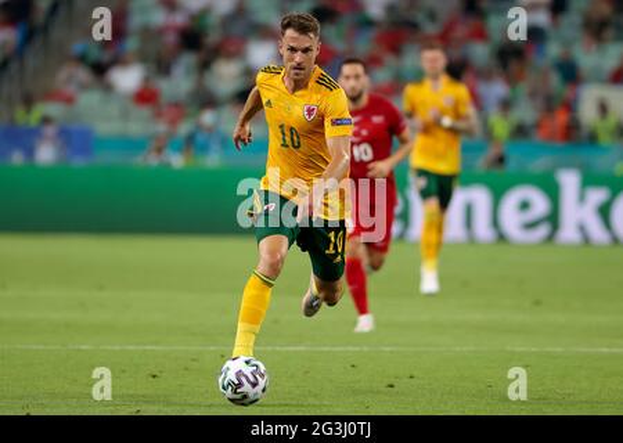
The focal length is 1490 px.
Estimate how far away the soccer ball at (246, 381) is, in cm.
885.9
